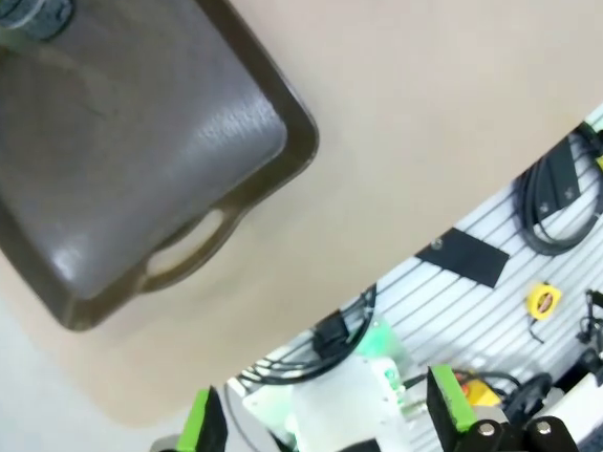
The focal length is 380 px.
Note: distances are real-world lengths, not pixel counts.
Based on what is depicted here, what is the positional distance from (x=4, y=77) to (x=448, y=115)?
0.422 meters

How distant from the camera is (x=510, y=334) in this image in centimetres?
66.0

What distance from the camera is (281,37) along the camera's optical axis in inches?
11.77

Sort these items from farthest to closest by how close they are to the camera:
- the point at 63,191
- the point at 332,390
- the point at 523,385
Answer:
the point at 523,385 > the point at 332,390 > the point at 63,191

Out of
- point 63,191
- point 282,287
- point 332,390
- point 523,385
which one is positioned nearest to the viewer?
point 63,191

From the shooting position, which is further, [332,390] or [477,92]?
[332,390]

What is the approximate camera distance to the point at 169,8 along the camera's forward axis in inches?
10.43

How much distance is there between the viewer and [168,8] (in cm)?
26.5

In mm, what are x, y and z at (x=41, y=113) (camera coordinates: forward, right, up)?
(257, -217, 96)

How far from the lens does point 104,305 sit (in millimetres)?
301

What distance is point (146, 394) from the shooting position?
34.0cm

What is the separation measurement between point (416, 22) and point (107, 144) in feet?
1.003

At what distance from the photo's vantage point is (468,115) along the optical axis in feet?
1.192

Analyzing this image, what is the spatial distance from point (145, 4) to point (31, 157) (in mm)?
159

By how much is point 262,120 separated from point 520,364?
28.79 inches

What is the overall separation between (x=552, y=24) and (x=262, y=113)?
40.3 cm

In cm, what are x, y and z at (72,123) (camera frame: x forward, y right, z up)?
(26.7, -18.8, 8.6)

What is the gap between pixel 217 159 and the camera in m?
0.307

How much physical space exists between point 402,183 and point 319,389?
0.287 metres

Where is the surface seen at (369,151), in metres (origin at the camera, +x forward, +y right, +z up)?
(0.344, 0.063, 0.069)

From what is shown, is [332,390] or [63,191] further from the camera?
[332,390]

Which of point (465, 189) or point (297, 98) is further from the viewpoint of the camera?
point (465, 189)

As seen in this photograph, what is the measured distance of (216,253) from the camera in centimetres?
30.3
